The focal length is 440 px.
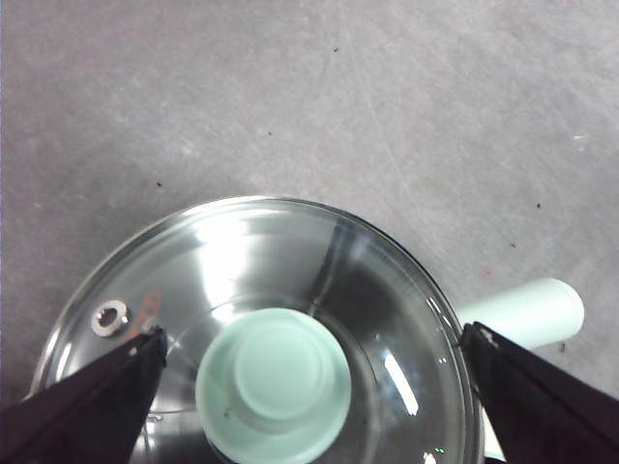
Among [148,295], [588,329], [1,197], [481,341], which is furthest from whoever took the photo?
[588,329]

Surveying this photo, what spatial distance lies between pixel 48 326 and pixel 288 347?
0.240 meters

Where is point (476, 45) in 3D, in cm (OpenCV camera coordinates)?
(17.2, -20.1, 47.6)

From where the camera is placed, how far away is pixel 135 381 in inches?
4.13

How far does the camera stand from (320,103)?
1.341ft

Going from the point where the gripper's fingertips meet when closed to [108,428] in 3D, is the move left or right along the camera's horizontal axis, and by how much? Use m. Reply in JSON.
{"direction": "left", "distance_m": 0.046}

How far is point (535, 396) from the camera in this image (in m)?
0.088

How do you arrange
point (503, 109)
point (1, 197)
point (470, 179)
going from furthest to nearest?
point (503, 109) → point (470, 179) → point (1, 197)

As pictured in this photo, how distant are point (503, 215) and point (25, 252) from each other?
0.375m

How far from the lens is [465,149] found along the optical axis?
409 millimetres

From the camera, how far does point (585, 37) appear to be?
1.672ft

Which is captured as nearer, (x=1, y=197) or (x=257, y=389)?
(x=257, y=389)

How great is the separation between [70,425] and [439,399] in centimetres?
13.4

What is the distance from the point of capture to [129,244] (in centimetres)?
17.1

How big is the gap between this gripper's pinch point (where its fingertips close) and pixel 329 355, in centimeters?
1.1

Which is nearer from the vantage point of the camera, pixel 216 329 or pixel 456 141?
pixel 216 329

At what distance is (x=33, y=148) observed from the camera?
0.346 metres

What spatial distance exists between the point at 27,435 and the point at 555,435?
0.307 ft

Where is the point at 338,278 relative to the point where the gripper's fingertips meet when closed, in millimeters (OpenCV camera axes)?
(8, -10, 62)

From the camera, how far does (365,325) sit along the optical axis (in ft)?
0.607

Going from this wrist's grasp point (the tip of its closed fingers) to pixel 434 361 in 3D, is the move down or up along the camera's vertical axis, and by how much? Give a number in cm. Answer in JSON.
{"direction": "down", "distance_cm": 2.2}

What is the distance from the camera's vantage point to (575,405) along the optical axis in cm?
7.9

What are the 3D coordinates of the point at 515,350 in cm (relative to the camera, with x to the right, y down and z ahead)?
(4.5, 2.7, 10.0)

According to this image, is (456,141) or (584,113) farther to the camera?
(584,113)

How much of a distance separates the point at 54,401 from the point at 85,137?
1.063 feet

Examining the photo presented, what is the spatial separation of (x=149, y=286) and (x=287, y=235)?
0.188 feet

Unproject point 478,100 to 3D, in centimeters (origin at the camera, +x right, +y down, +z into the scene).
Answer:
(16.1, -13.2, 44.0)
